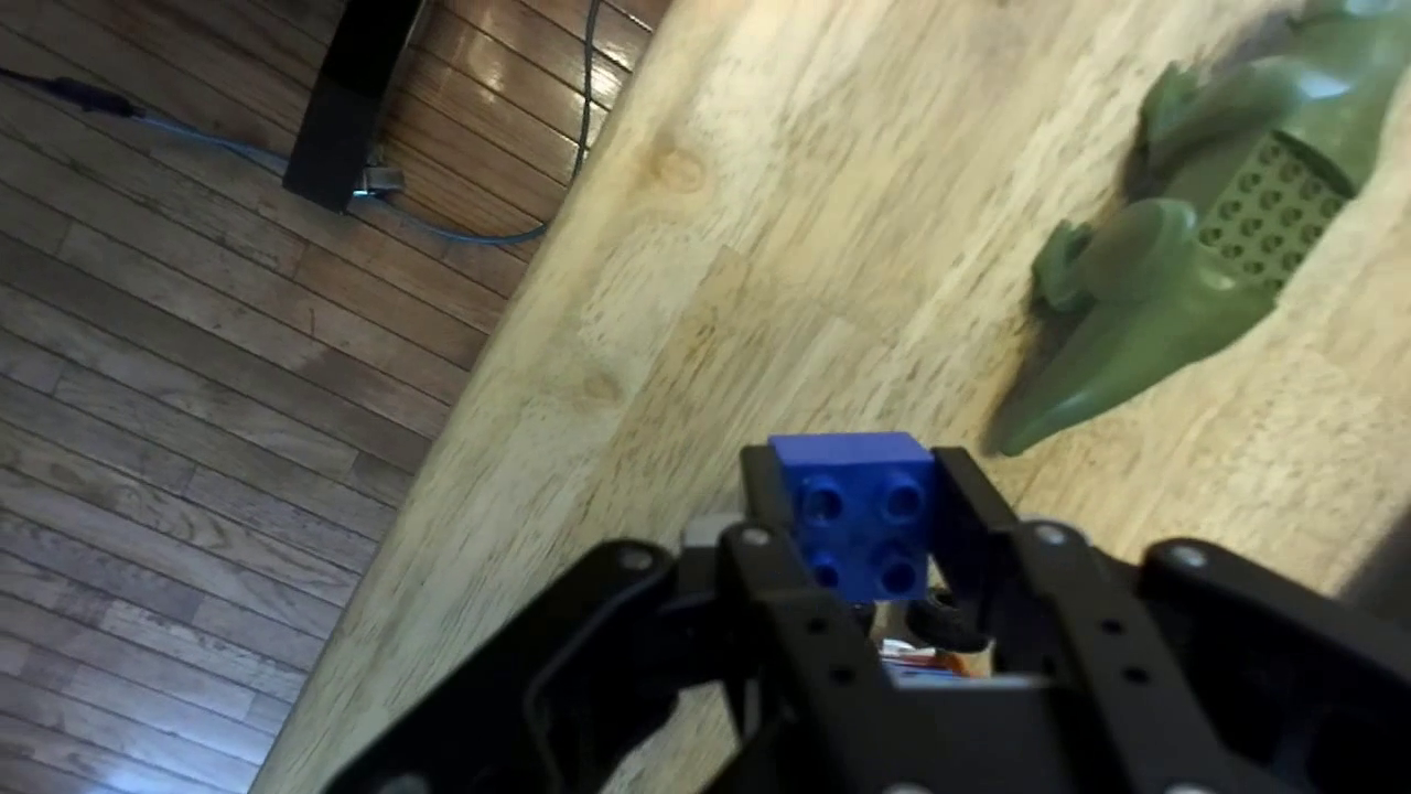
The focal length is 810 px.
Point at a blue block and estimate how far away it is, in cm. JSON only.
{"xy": [860, 475], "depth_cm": 15.7}
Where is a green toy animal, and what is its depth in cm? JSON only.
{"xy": [1261, 141], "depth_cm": 20.4}
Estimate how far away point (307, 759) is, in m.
0.257
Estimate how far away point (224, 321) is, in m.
1.075
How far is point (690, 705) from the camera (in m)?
0.273
